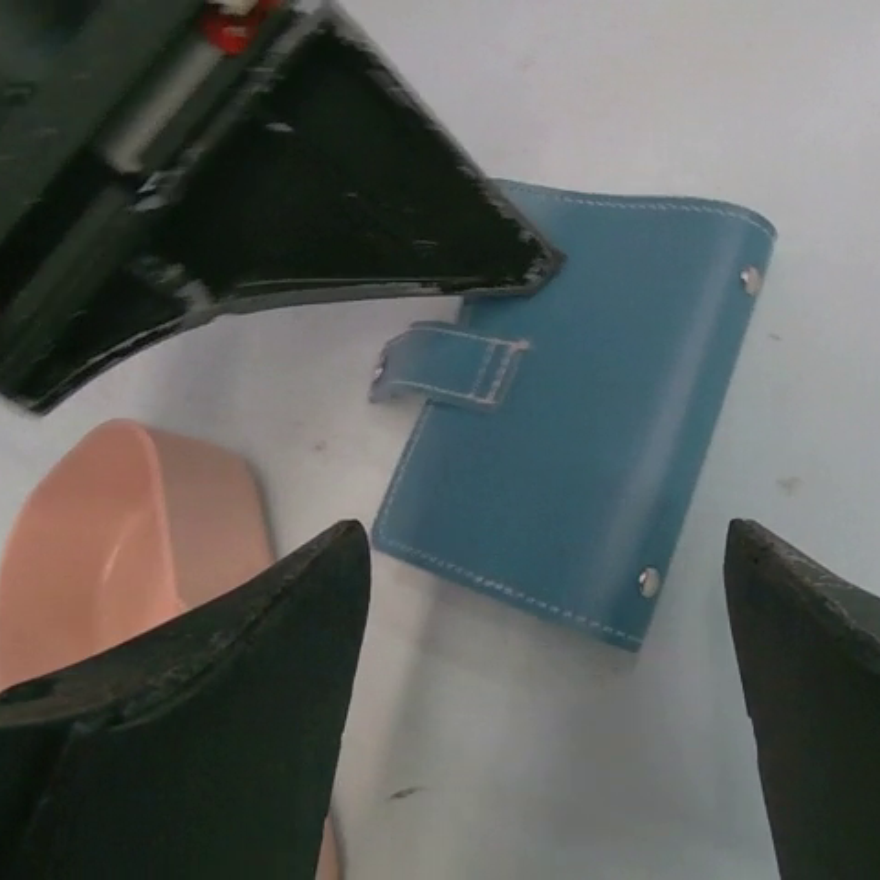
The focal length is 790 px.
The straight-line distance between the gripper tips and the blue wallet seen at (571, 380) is 5 centimeters.
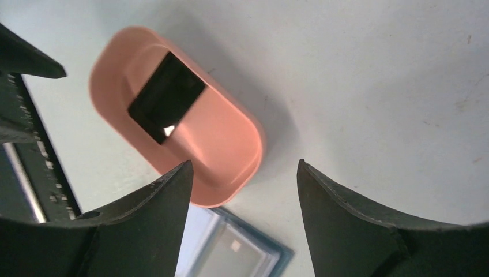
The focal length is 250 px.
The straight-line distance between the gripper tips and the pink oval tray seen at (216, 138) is 13 centimeters.
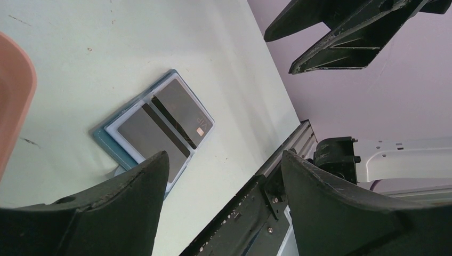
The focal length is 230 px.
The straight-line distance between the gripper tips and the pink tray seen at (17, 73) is 17 centimeters.
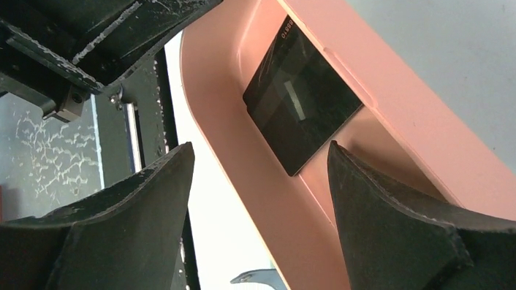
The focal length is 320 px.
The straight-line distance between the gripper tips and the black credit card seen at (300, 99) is 3 centimeters.
